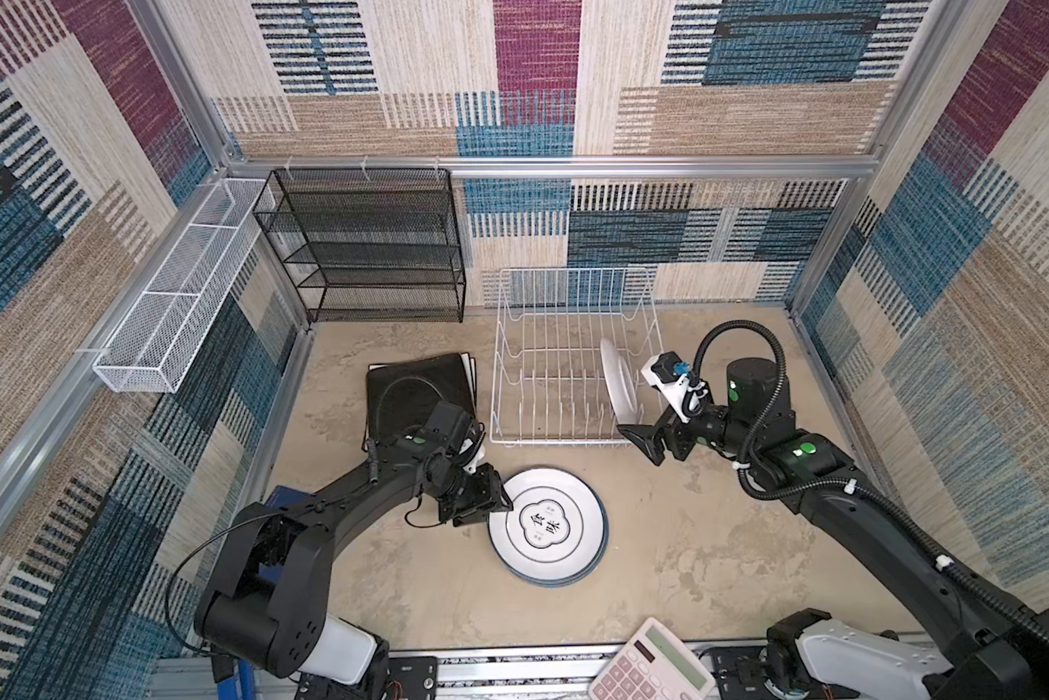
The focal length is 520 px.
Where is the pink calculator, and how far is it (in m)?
(657, 694), 0.721 m
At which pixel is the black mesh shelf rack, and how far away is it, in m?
(337, 236), 1.107 m
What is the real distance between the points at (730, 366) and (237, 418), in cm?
89.7
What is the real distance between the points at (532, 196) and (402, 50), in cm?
34.4
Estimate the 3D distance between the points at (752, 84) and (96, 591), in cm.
123.0
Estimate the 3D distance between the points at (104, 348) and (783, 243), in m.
1.22
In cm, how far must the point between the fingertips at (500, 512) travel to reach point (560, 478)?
12.3
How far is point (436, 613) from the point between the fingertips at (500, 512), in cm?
18.3
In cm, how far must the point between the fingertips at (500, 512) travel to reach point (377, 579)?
22.8
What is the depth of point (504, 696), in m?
0.74
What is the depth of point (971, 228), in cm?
76.6
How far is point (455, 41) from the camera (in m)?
0.80
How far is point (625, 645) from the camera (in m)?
0.77
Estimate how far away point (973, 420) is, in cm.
77.4
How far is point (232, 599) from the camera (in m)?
0.44
